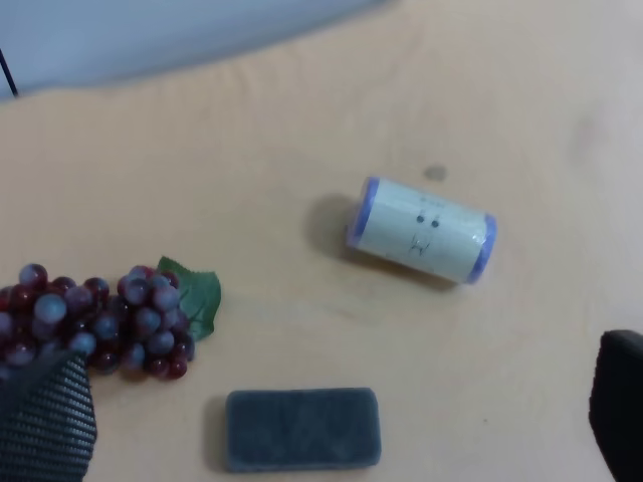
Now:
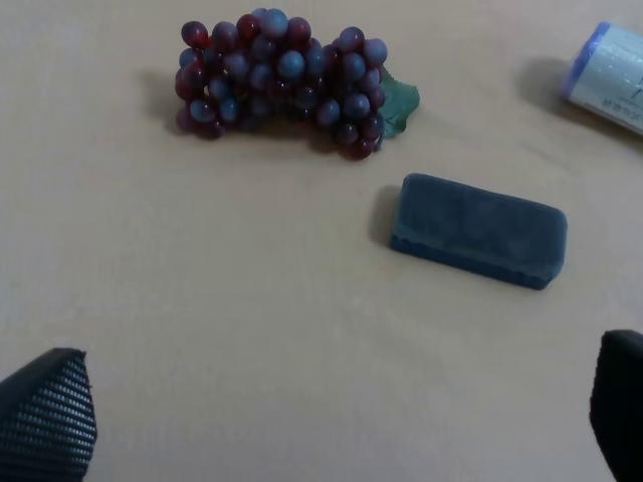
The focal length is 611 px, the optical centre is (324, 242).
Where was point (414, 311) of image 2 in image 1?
out of view
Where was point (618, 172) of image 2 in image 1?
[410, 313]
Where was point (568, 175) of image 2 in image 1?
[370, 330]
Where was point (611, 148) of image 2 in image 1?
[400, 287]
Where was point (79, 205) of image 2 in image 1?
out of view
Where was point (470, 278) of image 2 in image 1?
[306, 478]
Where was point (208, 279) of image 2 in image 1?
out of view
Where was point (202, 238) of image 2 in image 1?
out of view
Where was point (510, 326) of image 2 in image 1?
out of view
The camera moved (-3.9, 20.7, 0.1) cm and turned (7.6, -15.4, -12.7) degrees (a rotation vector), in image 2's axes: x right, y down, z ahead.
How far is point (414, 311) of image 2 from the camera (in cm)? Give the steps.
Same point in image 1: out of view, so can't triangulate
Depth by eye ≈ 39.0 cm
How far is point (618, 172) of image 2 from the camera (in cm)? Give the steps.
Same point in image 1: (410, 313)
Lens distortion: small
Corrected for the turn = (410, 313) rotated by (-7.6, 15.4, 12.7) degrees = (562, 444)
Parallax in y = 444 - 172 = 272 px
Pixels from centre = 444 - 242 = 202 px
Depth = (focal length · move down - pixels from centre · move ahead) / parallax = (611 · 20.7 - 202 · 0.1) / 272 = (12647.7 - 20.2) / 272 = 12627.5 / 272 = 46.4 cm
